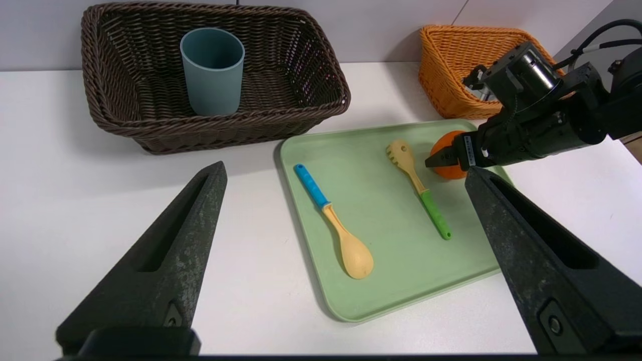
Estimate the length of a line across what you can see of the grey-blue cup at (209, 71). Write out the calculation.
Actual size ≈ 6.9 cm
Edge pixels: (185, 75), (242, 66)
Apparent size = sqrt((242 - 185)^2 + (75 - 66)^2) = 58 px
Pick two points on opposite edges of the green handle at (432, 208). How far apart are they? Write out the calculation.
Actual size ≈ 7.7 cm
Edge pixels: (423, 192), (449, 239)
Apparent size = sqrt((449 - 423)^2 + (239 - 192)^2) = 54 px
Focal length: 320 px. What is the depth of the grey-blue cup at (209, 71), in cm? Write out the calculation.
Distance from the camera = focal length * actual size / apparent size = 320 * 6.9 / 58 = 38.1 cm
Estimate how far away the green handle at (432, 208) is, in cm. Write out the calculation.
Distance from the camera = focal length * actual size / apparent size = 320 * 7.7 / 54 = 45.6 cm
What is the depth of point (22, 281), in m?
0.323
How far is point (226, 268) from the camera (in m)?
0.378
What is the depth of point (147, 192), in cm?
40.0
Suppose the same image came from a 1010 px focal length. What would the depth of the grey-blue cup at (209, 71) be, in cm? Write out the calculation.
Distance from the camera = focal length * actual size / apparent size = 1010 * 6.9 / 58 = 120.2 cm
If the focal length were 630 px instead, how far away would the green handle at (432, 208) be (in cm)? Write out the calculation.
Distance from the camera = focal length * actual size / apparent size = 630 * 7.7 / 54 = 89.8 cm
